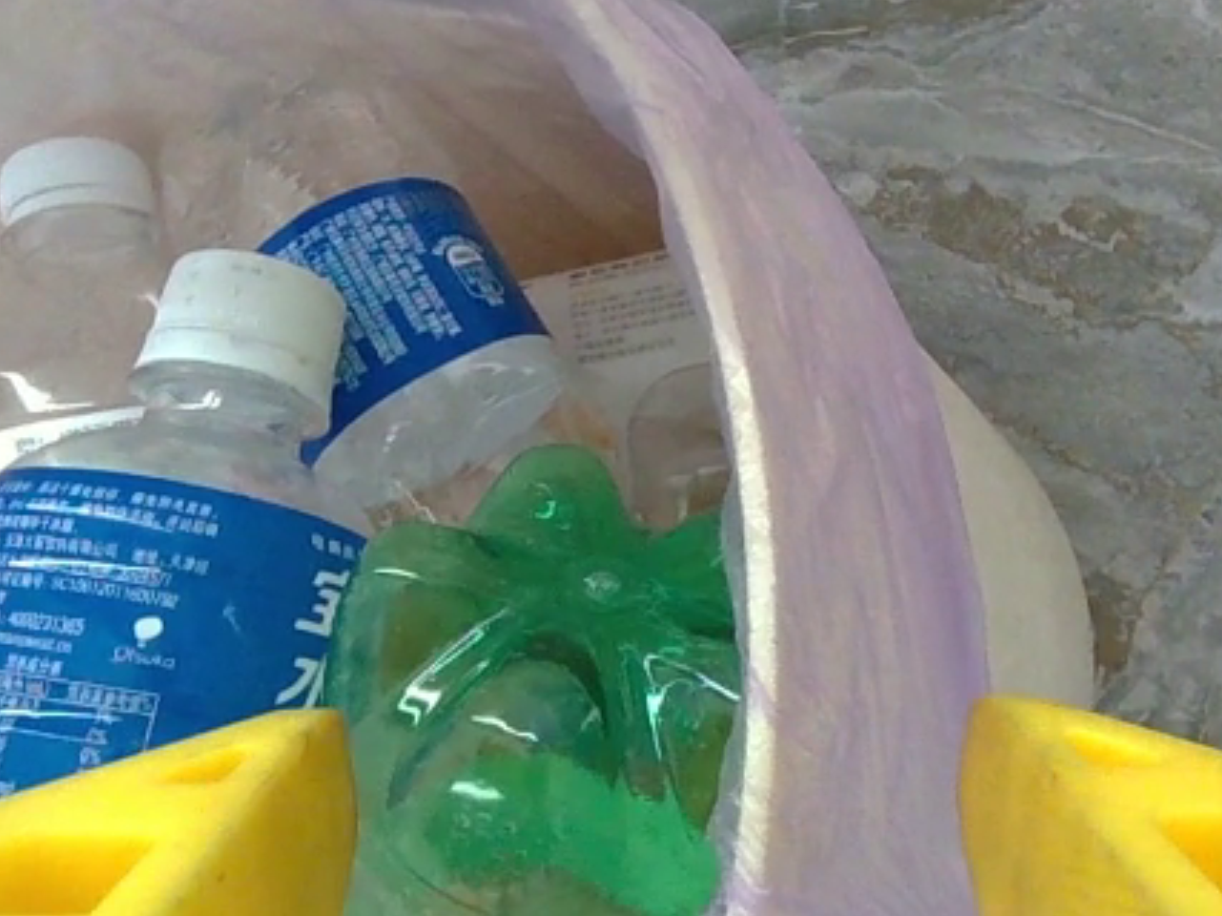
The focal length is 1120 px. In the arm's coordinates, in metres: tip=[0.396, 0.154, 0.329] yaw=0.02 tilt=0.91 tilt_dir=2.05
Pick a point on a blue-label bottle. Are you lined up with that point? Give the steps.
Blue-label bottle: pixel (98, 591)
Spot straight below the gripper: (720, 752)
Gap right in the image ≈ -0.084 m
Gap up in the image ≈ 0.020 m
Image right, in the arm's axes = (cos(yaw), sin(yaw)) = (cos(0.02), sin(0.02)) = (1.000, 0.020)
Image up, in the arm's axes = (-sin(yaw), cos(yaw)) = (-0.020, 1.000)
Move = gap right × image right + gap up × image up = -0.084 × (1.000, 0.020) + 0.020 × (-0.020, 1.000) = (-0.084, 0.018) m
Target = tip + move = (0.396, 0.154) + (-0.084, 0.018) = (0.312, 0.172) m
Distance to move = √((-0.084)² + 0.018²) = 0.086 m
Lined up (within 0.02 m)? 0.086 ≥ 0.02, so no
